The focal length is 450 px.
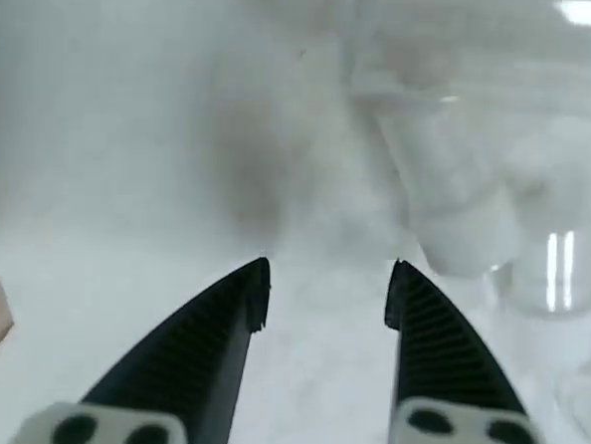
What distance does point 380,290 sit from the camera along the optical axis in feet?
0.470

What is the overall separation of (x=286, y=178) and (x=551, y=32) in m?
0.078

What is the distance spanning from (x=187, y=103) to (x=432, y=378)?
0.297 ft

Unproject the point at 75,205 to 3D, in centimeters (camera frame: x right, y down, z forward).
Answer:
(-6.6, -0.5, 13.5)

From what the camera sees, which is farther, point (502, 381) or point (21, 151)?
point (21, 151)

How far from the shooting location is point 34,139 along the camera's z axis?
0.416ft

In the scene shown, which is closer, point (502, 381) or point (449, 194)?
point (502, 381)

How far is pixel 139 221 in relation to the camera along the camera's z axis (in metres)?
0.137

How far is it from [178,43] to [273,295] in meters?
0.078

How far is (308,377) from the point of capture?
0.527ft

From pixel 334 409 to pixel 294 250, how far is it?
7.0 cm

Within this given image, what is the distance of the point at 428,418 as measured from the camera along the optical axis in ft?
0.245

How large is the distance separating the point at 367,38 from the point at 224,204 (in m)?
0.060

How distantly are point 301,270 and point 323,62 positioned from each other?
0.201 ft

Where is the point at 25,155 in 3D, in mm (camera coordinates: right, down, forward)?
(-77, -19, 129)

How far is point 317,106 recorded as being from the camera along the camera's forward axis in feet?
0.400

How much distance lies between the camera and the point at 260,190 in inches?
5.20

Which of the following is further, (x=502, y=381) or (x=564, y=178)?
(x=564, y=178)

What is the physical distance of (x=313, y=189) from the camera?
0.132m

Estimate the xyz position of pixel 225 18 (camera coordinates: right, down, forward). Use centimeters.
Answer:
(-1.7, -5.0, 11.2)

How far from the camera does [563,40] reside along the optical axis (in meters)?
0.114
